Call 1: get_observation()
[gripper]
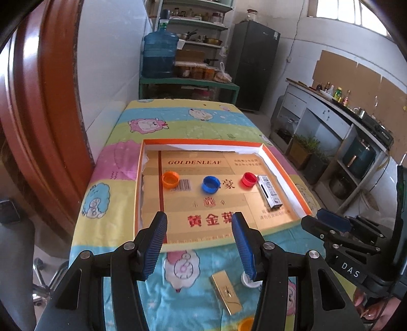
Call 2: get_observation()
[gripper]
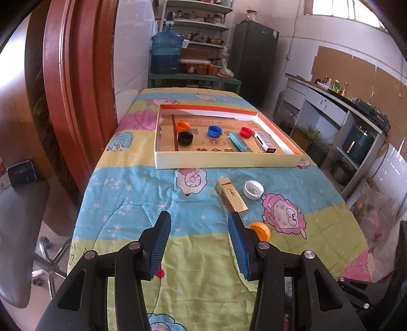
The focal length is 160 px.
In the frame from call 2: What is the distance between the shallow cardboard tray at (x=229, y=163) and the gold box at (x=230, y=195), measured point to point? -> About 74 millimetres, straight-line.
